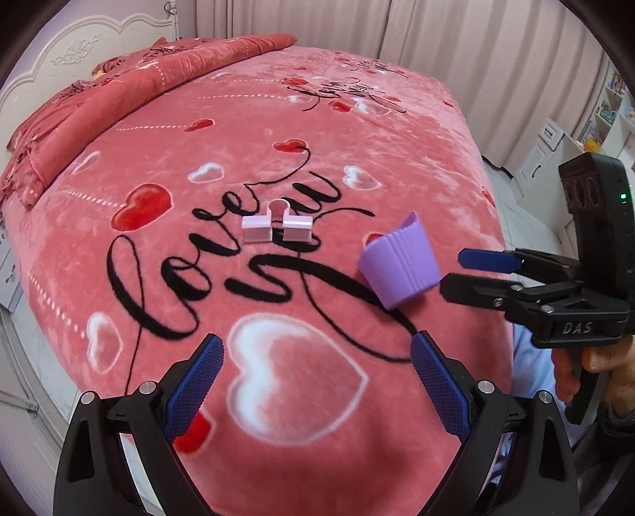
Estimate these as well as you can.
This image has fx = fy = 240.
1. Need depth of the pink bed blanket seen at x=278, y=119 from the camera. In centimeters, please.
38.3 centimeters
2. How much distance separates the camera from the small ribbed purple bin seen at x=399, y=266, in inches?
6.9 inches
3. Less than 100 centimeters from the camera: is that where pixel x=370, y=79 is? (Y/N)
Y
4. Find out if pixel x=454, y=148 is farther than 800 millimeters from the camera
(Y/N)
N
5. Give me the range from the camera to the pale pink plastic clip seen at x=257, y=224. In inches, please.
8.7 inches
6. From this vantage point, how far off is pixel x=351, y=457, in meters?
0.137 meters
